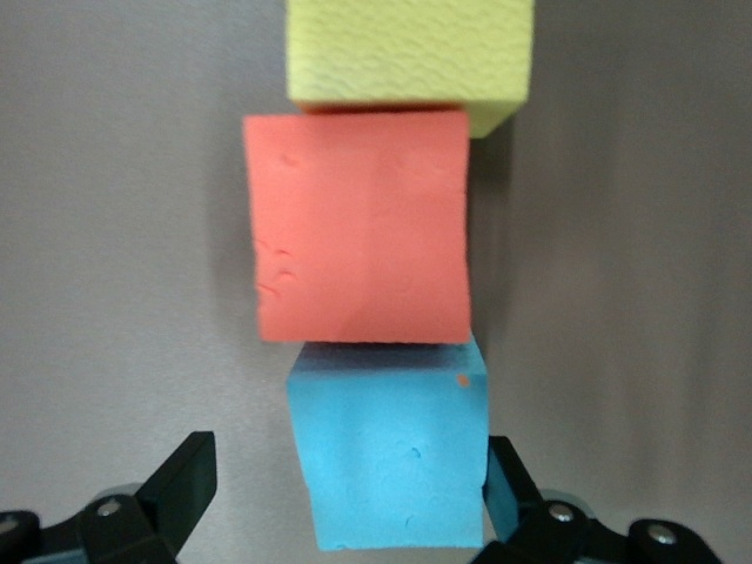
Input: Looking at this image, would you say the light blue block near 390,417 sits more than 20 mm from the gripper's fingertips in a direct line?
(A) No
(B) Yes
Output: B
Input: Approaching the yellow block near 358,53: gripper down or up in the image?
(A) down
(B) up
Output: B
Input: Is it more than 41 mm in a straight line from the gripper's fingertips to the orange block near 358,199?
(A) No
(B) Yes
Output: B
